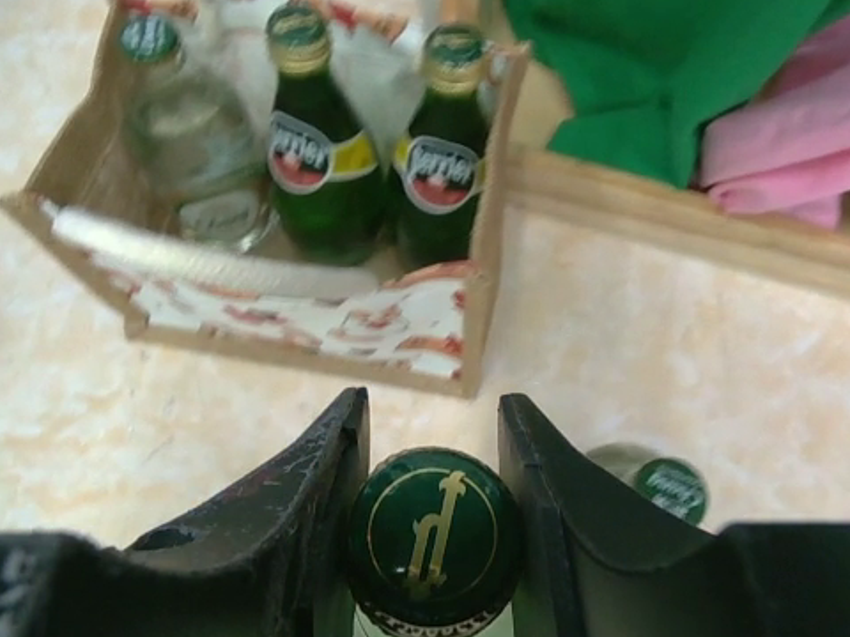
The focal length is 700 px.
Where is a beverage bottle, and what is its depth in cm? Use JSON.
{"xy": [192, 138], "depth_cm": 34.9}
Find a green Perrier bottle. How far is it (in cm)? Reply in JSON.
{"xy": [434, 533], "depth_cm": 9.8}
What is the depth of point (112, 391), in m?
0.415
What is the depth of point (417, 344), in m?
0.384
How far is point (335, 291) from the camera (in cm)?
24.8
